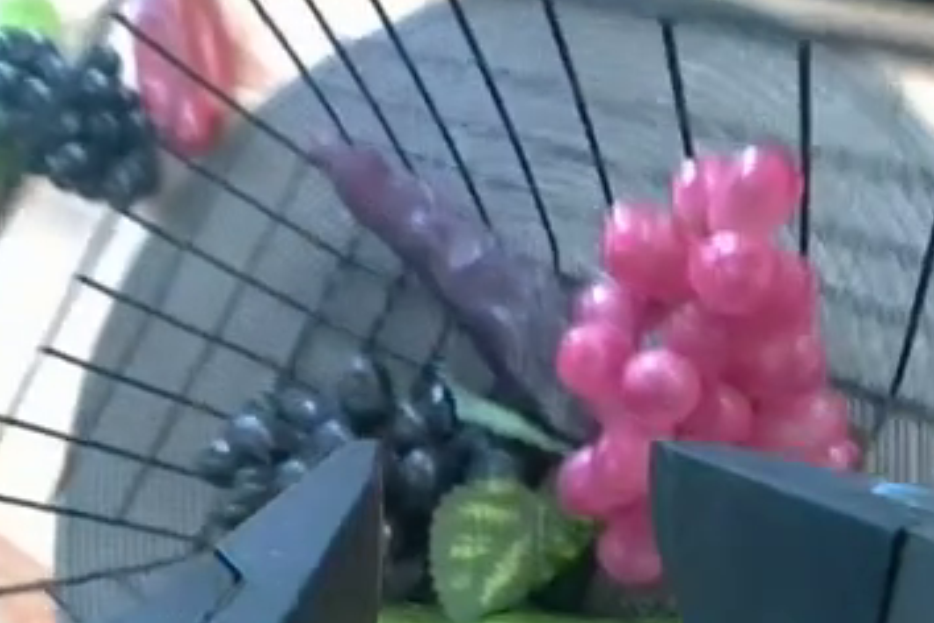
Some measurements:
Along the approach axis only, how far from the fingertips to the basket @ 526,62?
about 258mm
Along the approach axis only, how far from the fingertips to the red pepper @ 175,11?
about 343mm
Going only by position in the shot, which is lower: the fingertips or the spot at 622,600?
the spot at 622,600
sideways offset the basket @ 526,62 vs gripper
right 24mm
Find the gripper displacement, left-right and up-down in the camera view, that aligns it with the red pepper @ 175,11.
left 139mm, up 54mm
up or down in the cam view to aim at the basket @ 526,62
up
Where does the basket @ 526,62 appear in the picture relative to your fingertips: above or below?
above
